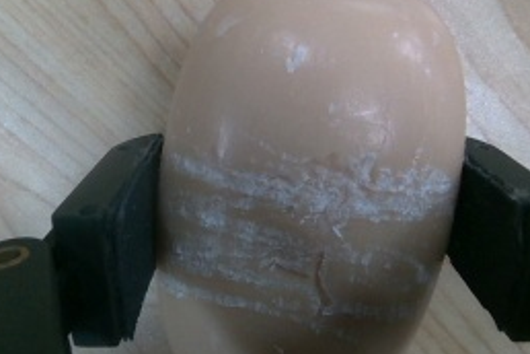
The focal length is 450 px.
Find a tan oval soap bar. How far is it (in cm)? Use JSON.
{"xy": [315, 126], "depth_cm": 6.9}
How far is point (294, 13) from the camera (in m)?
0.07
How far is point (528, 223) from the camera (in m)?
0.07
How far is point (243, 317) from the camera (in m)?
0.08
